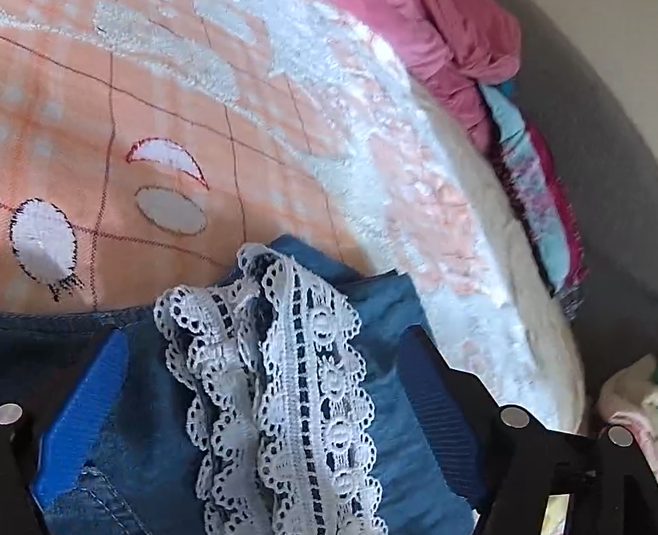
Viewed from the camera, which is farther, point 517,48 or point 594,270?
point 594,270

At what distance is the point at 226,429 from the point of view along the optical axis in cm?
11.4

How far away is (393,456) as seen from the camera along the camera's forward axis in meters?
0.18

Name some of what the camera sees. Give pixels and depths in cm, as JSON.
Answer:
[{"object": "fleecy blanket", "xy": [6, 83], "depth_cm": 11.3}]

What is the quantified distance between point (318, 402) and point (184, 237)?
8.7cm

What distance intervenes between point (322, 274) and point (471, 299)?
0.26 meters

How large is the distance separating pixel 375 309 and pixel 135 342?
0.12m

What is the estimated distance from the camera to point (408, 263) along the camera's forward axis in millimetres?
328

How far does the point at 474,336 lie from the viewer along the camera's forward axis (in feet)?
1.23

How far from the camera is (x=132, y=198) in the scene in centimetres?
14.9

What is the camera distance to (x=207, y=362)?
0.387 feet

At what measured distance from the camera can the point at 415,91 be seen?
0.77 meters

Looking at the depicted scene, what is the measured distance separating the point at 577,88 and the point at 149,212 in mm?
1732

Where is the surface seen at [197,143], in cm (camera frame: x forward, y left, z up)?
(19.2, 6.5, 6.2)

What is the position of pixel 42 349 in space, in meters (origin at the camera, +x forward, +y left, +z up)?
(0.092, 0.078, -0.025)

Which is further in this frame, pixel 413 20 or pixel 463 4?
pixel 463 4

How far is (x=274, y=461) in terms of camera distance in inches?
4.55

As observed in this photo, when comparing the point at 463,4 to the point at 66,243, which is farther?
the point at 463,4
